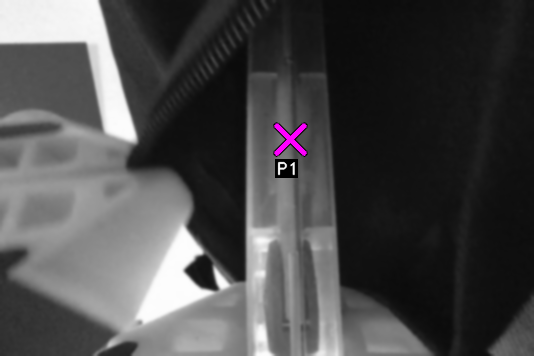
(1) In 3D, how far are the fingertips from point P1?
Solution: Around 45 millimetres.
